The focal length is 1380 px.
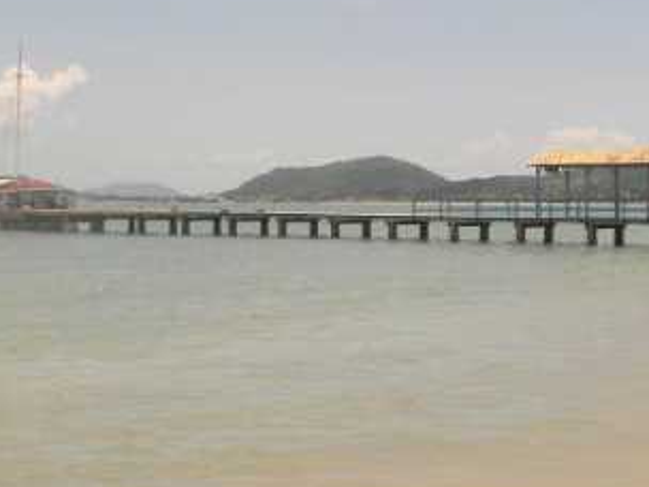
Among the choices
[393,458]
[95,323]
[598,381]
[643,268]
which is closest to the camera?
[393,458]

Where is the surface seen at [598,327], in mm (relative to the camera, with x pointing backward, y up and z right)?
(-23300, -1431, 4654)

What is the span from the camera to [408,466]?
1088 cm

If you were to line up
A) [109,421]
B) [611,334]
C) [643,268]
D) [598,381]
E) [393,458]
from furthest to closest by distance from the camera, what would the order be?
[643,268] > [611,334] > [598,381] > [109,421] > [393,458]

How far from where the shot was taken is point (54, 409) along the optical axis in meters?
14.6

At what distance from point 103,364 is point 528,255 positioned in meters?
35.9

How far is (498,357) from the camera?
19.2 meters

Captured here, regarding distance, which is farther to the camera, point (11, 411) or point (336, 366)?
point (336, 366)

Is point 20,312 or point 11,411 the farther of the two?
point 20,312

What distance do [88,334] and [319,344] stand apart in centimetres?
479

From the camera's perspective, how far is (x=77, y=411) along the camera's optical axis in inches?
567

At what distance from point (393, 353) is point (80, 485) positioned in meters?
10.2

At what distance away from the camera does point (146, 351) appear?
2109cm

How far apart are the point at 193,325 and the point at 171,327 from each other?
0.53 m

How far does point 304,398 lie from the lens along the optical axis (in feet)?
49.8

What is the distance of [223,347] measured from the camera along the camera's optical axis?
21620 mm

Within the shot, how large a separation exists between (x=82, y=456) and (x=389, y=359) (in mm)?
8145

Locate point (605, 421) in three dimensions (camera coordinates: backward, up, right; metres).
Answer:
(-13.00, -1.69, 2.66)

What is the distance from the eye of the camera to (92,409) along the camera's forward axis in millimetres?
14551

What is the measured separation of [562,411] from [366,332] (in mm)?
10061

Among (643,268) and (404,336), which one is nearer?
(404,336)

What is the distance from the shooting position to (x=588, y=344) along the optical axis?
20583 millimetres

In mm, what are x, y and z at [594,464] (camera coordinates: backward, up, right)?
(-10782, -1738, 2124)
